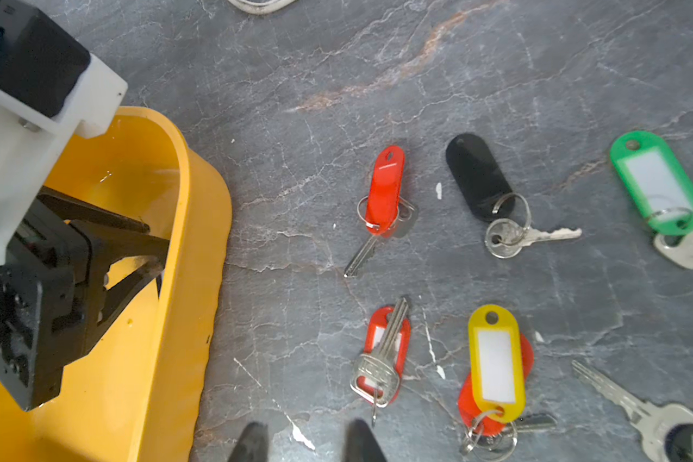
**Question:** Camera's-eye view: which sideways move, right or left, would risk hitting the yellow-tagged key at (495,353)?
**Answer:** right

**Question:** If the photo were rotated 180 degrees, which side would the yellow-tagged key at (495,353) end up on, right or left?
**Answer:** left

**Question:** Which way should the gripper drift, left or right, to bump into the red tag at (466,403)?
**Answer:** right

